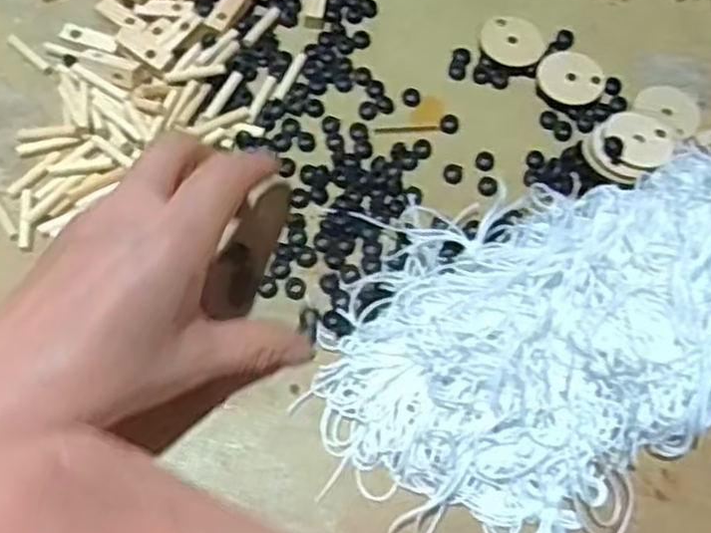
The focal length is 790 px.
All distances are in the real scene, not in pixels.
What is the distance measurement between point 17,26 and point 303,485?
0.28 metres

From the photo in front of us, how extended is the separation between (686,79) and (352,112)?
0.18m

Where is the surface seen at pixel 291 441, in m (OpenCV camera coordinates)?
(-0.027, 0.075, 0.335)

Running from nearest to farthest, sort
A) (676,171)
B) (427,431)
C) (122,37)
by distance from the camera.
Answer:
(427,431) < (676,171) < (122,37)

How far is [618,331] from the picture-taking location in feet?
1.11

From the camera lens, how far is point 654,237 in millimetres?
341

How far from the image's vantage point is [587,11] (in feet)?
1.44

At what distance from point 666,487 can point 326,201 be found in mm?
198

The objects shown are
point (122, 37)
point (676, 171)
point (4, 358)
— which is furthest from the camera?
point (122, 37)

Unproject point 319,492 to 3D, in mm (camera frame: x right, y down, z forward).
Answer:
(-15, 94, 326)

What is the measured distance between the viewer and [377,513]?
1.058 ft

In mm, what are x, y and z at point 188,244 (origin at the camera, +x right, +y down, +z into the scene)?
(-62, -8, 293)

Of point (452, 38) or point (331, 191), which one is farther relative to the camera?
point (452, 38)

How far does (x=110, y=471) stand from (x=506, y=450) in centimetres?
20.0

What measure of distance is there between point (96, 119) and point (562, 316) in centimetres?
24.0

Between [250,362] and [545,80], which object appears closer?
[250,362]

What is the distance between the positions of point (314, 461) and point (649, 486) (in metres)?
0.14

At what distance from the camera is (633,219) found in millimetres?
347

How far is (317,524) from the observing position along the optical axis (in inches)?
12.56

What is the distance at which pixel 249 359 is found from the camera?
324 millimetres

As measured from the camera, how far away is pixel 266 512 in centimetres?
32.1

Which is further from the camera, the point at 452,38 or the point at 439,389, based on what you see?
the point at 452,38

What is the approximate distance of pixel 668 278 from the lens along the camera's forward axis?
332mm
